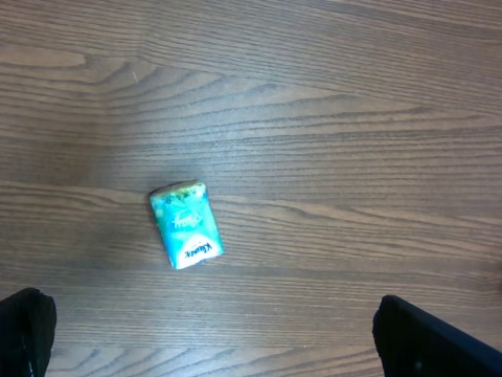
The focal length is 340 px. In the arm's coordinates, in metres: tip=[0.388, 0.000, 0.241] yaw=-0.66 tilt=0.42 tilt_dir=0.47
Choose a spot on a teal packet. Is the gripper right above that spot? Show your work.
Teal packet: at (181, 204)
Going straight down, the gripper lands at: (165, 209)
Offset right in the picture: about 0.014 m
Offset up in the picture: about 0.005 m
Picture right, in the arm's axes = (cos(yaw), sin(yaw)) = (cos(-0.66), sin(-0.66)) = (0.790, -0.613)
Picture up, in the arm's axes = (-sin(yaw), cos(yaw)) = (0.613, 0.790)
Move = offset right * picture right + offset up * picture up = 0.014 * (0.790, -0.613) + 0.005 * (0.613, 0.790) = (0.014, -0.005) m
Goal = tip + move = (0.388, 0.000) + (0.014, -0.005) = (0.402, -0.005) m
Length of the move = sqrt(0.014^2 + (-0.005)^2) = 0.015 m
Lined up (within 0.02 m)? 0.015 < 0.02, so yes
